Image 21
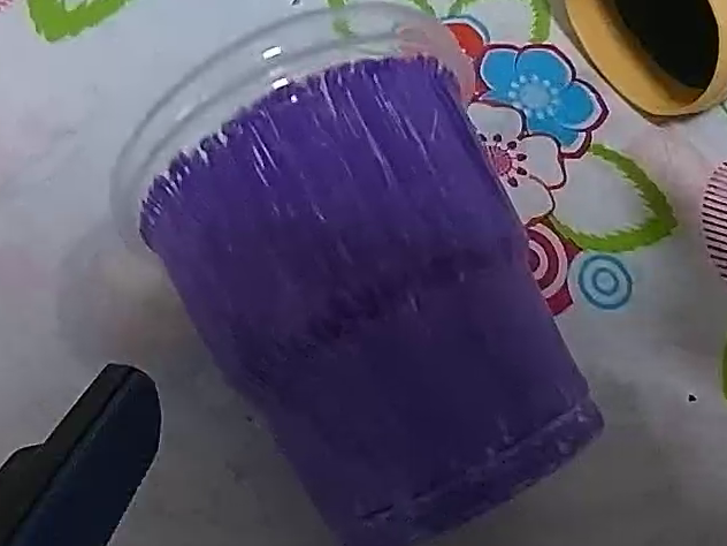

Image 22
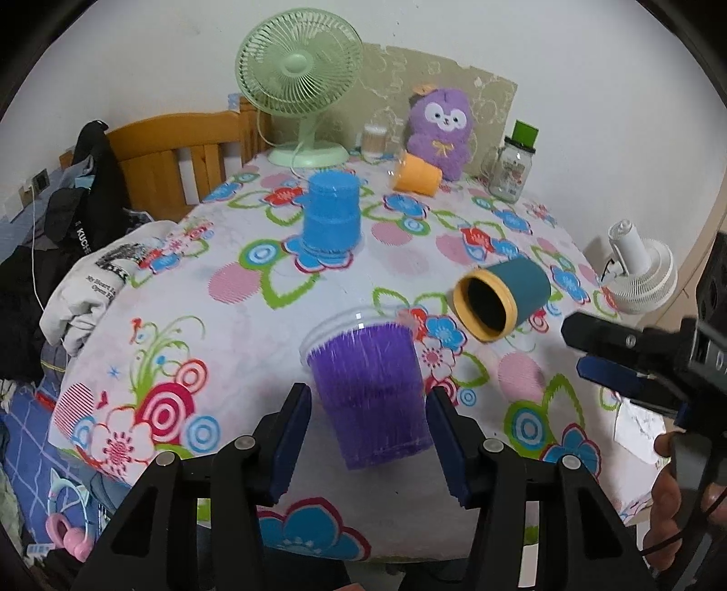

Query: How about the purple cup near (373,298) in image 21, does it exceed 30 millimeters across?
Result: Yes.
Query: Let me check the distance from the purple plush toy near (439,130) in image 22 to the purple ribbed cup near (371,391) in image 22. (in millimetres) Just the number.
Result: 556
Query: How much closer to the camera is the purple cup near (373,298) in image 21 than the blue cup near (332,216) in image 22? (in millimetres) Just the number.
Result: 161
